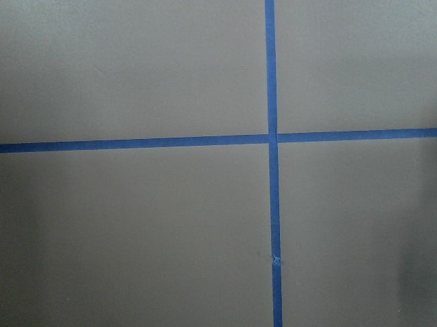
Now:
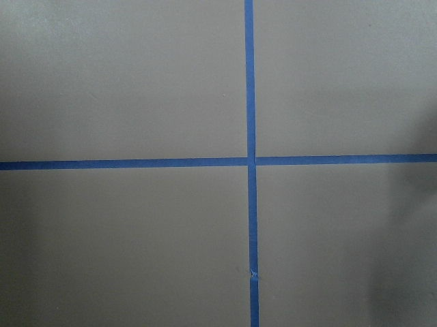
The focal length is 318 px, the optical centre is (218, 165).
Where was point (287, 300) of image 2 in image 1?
[311, 286]
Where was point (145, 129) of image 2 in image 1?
[156, 105]
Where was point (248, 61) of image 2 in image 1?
[268, 27]
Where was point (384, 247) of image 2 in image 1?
[415, 228]
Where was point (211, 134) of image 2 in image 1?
[228, 109]
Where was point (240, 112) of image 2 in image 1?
[259, 84]
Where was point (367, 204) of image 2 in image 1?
[397, 182]
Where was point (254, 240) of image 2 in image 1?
[276, 223]
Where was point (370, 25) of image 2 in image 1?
out of view
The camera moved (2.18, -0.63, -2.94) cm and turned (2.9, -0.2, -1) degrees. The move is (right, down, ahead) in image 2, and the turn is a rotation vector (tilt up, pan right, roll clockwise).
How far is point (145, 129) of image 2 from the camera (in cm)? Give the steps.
In image 1: (156, 105)
Lens distortion: small
With the camera's turn undone = (156, 105) rotated by (-2.9, 0.2, 1) degrees = (159, 121)
Parallax in x = 159 − 145 = 14 px
Pixels from centre = 159 − 218 = -59 px
Depth = (focal length × move right − pixels from centre × move ahead) / parallax = (318 × 2.18 − (-59) × (-2.94)) / 14 = (693.24 − 173.46) / 14 = 519.78 / 14 = 37.1 cm
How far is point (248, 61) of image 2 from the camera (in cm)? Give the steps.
In image 1: (268, 27)
Lens distortion: small
With the camera's turn undone = (268, 27) rotated by (-2.9, 0.2, 1) degrees = (270, 47)
Parallax in x = 270 − 248 = 22 px
Pixels from centre = 270 − 218 = 52 px
Depth = (focal length × move right − pixels from centre × move ahead) / parallax = (318 × 2.18 − 52 × (-2.94)) / 22 = (693.24 − (-152.88)) / 22 = 846.12 / 22 = 38.5 cm
